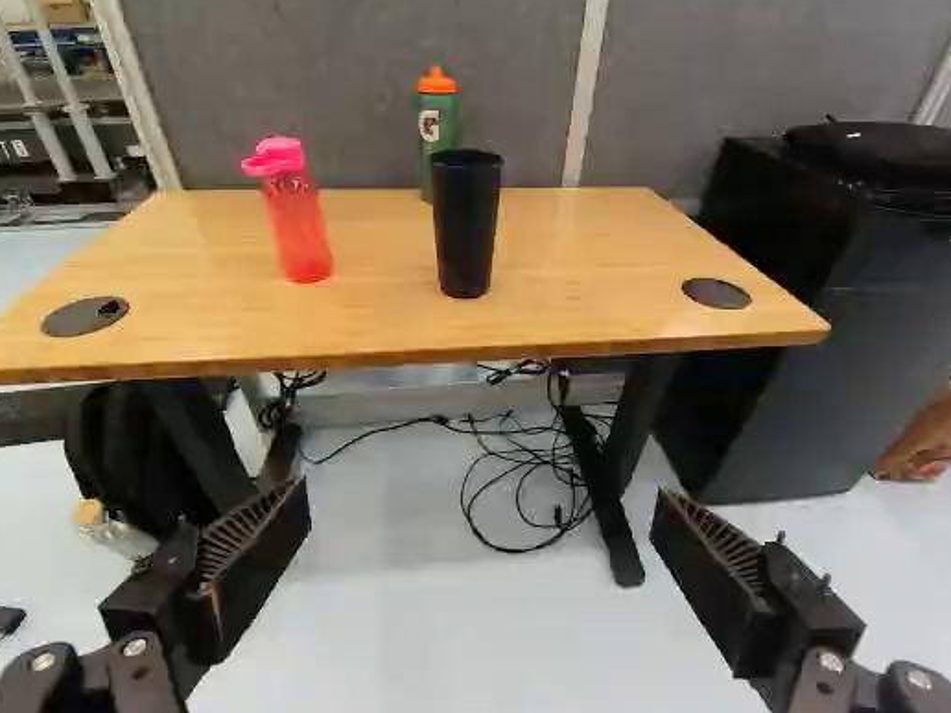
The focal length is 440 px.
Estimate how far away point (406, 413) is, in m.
1.368
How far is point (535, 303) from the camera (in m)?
0.598
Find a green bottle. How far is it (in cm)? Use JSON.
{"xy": [435, 89], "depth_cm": 75.3}
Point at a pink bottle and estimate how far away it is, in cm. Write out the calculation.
Pixel: (281, 164)
Edges: (269, 217), (318, 200)
Apparent size = sqrt((318 - 269)^2 + (217 - 200)^2) = 52 px
Physical size: about 6.3 cm
Distance = focal length * physical size / apparent size = 440 * 6.3 / 52 = 53.3 cm
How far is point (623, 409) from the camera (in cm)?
95.0
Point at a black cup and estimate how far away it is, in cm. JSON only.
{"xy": [465, 174], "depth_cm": 48.4}
